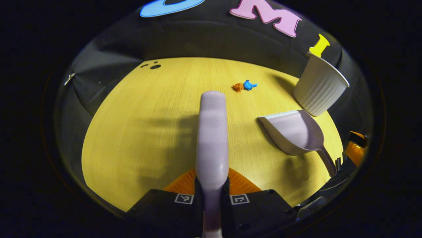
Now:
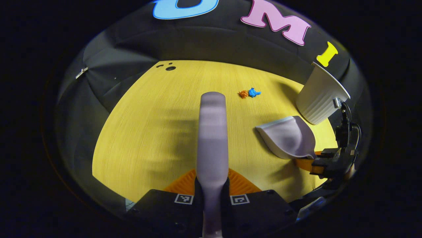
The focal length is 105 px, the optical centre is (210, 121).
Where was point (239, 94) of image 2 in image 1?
[233, 87]
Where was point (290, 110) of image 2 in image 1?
[290, 102]
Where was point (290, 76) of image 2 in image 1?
[284, 70]
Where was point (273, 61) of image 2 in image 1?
[265, 54]
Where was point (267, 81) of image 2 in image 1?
[261, 74]
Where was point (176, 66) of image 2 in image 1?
[161, 64]
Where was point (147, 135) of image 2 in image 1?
[129, 141]
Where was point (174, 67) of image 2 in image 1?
[160, 65]
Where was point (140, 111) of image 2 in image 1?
[122, 114]
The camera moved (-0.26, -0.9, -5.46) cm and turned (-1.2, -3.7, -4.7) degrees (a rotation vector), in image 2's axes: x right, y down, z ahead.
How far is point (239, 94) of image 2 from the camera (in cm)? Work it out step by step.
In image 1: (233, 87)
Lens distortion: too large to triangulate
Estimated depth: about 37.5 cm
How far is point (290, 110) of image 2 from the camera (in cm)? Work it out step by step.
In image 1: (290, 102)
Lens distortion: too large to triangulate
Estimated depth: about 35.9 cm
